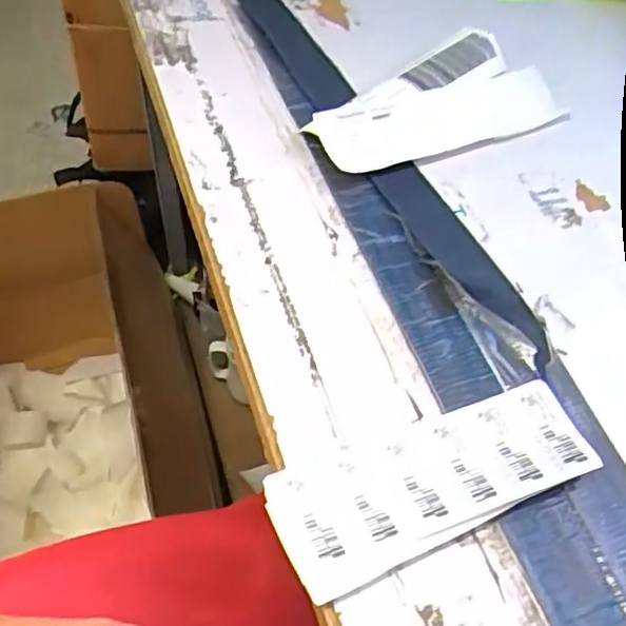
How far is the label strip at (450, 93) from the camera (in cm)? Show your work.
Opposite edges: (342, 172), (532, 67)
True span ≈ 16.6 cm
Span in pixels = sqrt((532 - 342)^2 + (172 - 67)^2) = 217 px
Focal length ≈ 660 px
Distance from the camera = focal length * true span / span in pixels = 660 * 16.6 / 217 = 50.5 cm
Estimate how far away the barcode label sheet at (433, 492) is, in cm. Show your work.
Opposite edges: (283, 548), (562, 408)
True span ≈ 15.0 cm
Span in pixels = sqrt((562 - 283)^2 + (548 - 408)^2) = 312 px
Distance from the camera = focal length * true span / span in pixels = 660 * 15.0 / 312 = 31.7 cm
